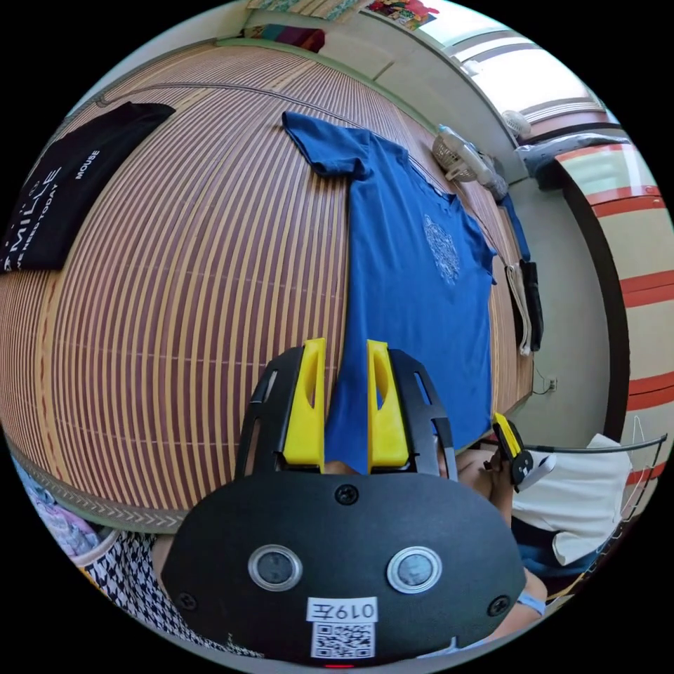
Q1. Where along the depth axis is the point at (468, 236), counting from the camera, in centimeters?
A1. The camera sees the point at (468, 236) at a depth of 54.5 cm.

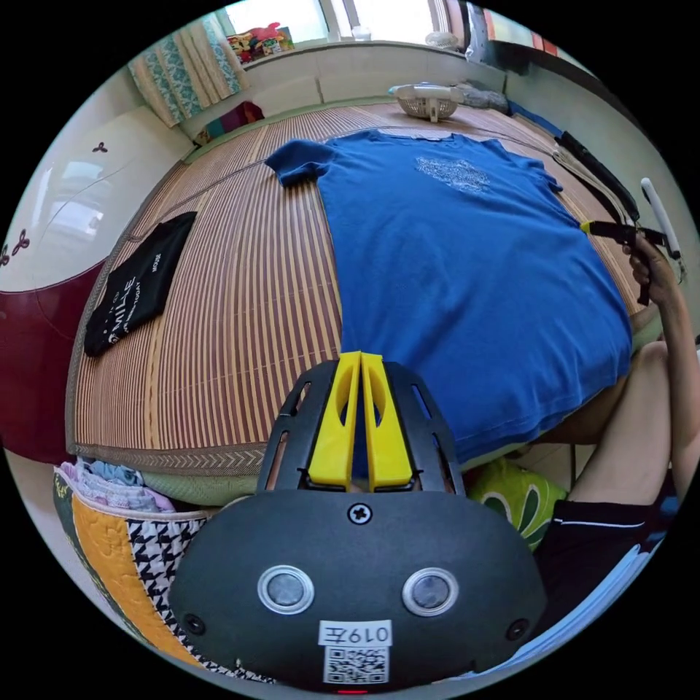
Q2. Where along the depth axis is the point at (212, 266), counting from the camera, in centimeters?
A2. The camera sees the point at (212, 266) at a depth of 33.1 cm.

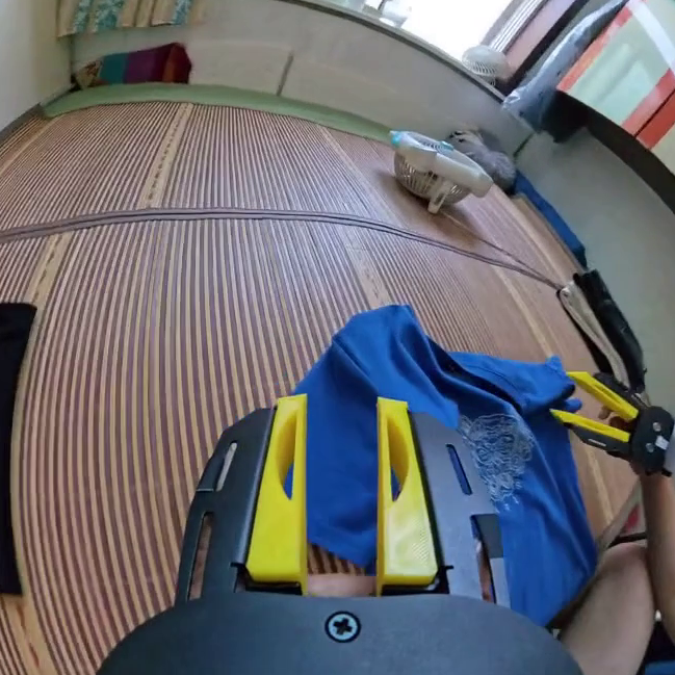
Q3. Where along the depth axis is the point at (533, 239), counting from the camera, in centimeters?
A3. The camera sees the point at (533, 239) at a depth of 134.3 cm.

